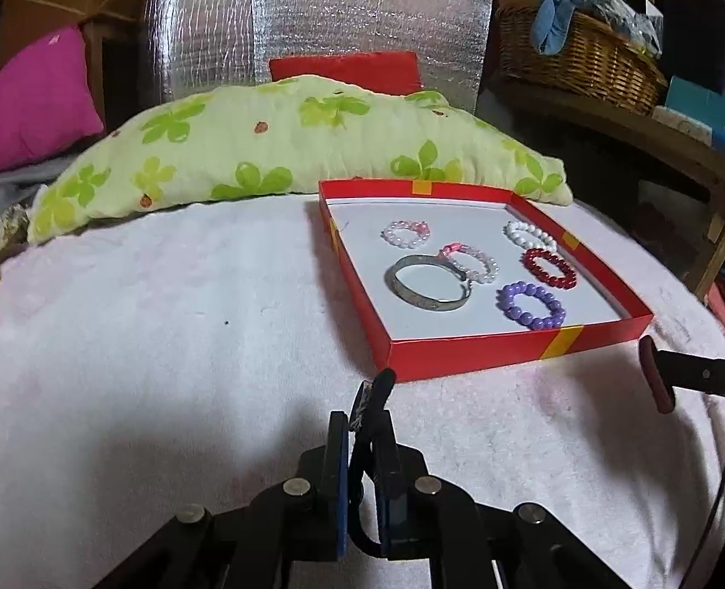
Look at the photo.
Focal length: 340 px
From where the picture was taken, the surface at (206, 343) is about 19.8 cm away.
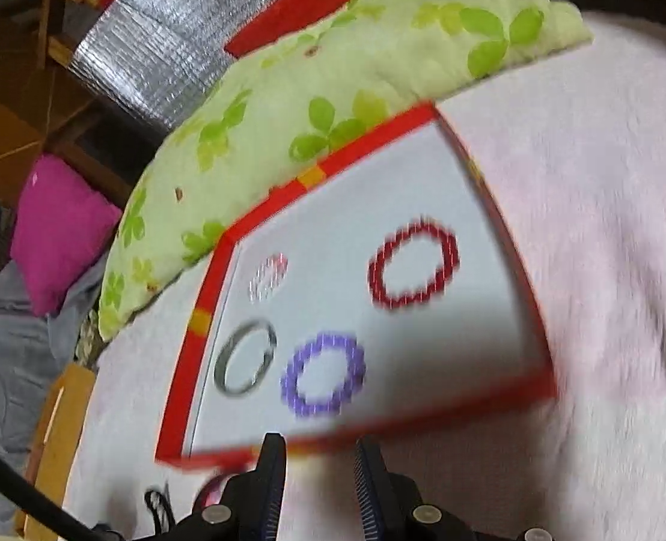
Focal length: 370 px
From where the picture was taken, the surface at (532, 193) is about 21.2 cm away.
